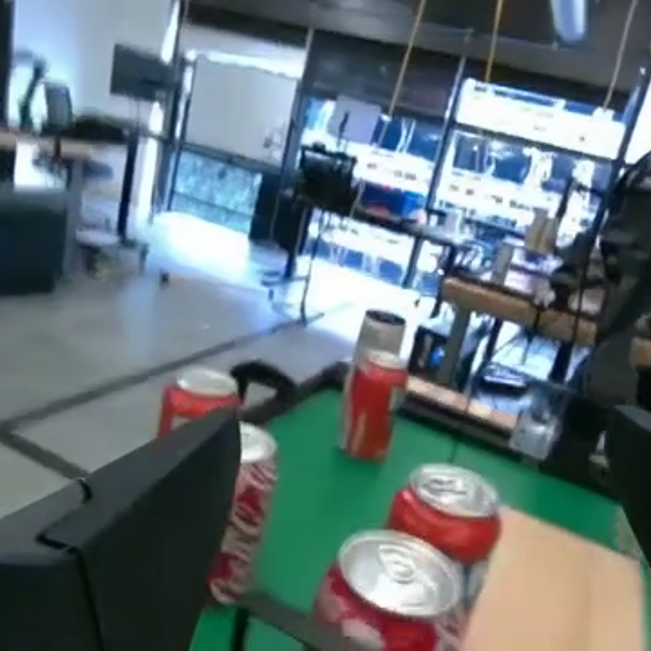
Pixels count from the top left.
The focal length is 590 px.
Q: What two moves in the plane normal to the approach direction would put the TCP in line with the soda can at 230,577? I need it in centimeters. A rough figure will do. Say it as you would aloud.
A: Left eleven centimetres / down twenty-five centimetres.
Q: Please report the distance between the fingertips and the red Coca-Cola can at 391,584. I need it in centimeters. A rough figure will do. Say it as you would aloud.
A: Sixteen centimetres.
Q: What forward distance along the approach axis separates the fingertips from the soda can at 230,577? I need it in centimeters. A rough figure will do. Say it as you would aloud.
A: Twenty-four centimetres.
